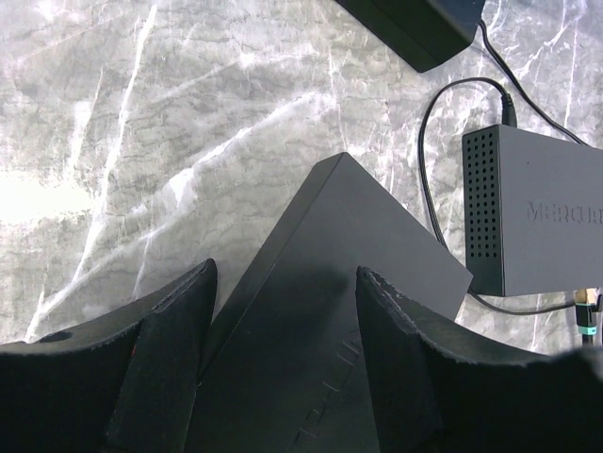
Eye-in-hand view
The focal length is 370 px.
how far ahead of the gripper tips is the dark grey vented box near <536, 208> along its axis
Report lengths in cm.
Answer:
7 centimetres.
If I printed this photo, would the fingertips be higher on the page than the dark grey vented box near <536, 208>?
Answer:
No.
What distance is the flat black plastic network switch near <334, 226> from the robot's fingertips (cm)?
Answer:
About 3 centimetres straight-line.
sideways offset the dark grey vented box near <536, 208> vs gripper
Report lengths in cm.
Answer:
For the dark grey vented box near <536, 208>: 15 centimetres right.
